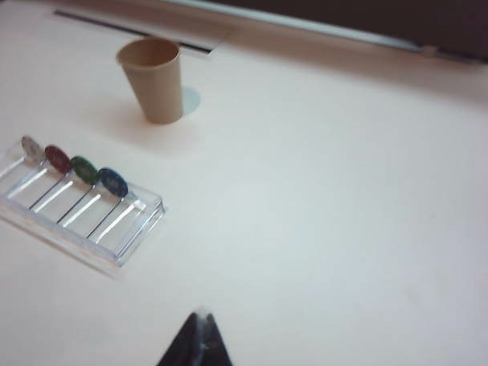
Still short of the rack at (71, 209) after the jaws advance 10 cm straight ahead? Yes.
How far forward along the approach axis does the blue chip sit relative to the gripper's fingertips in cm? ~26.3 cm.
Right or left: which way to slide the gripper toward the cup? Left.
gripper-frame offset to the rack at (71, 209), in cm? Left: 17.0 cm, down: 15.5 cm, forward: 24.5 cm.
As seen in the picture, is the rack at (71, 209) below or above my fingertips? Above.
